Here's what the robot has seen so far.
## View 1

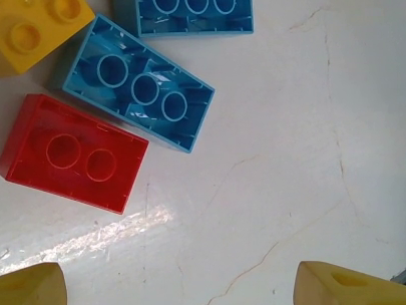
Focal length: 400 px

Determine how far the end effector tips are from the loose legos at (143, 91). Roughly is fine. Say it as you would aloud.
four inches
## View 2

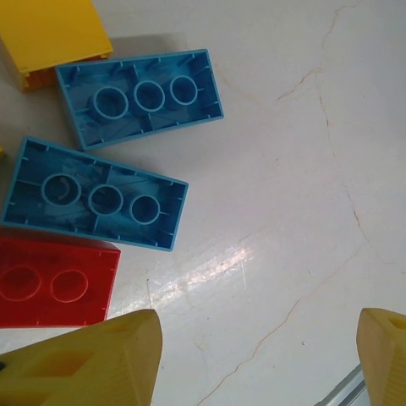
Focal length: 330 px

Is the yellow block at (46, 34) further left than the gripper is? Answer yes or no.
yes
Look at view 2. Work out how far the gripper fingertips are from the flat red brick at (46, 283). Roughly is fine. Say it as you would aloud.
three inches
